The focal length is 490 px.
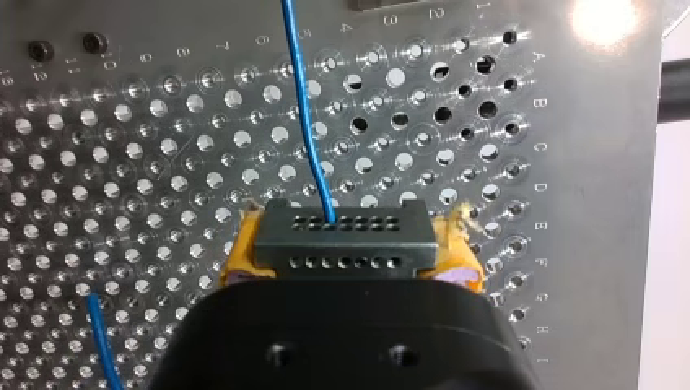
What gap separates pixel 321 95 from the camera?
0.785 feet

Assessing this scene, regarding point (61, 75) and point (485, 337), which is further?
point (61, 75)

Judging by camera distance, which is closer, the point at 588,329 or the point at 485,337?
the point at 485,337

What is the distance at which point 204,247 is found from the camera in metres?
0.28

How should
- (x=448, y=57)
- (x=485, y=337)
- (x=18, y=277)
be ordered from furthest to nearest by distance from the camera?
(x=18, y=277) > (x=448, y=57) > (x=485, y=337)

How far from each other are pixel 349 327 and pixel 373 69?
17.7 cm

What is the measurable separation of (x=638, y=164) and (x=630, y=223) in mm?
32

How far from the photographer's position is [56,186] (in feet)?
0.90

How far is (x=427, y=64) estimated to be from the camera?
23.4 cm

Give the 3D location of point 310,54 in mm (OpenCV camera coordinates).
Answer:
(-18, -73, 233)

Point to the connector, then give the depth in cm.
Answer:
(342, 236), 11.2 cm

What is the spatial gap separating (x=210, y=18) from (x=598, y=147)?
0.652 ft

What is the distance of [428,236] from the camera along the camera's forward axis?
11.2cm

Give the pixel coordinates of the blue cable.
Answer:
(305, 114)

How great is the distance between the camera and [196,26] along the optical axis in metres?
0.23

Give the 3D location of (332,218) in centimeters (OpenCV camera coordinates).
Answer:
(-0.3, 0.2, 11.8)

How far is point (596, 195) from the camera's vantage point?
25.4cm

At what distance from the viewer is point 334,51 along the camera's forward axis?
23.1cm

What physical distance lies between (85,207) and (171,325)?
0.09 m
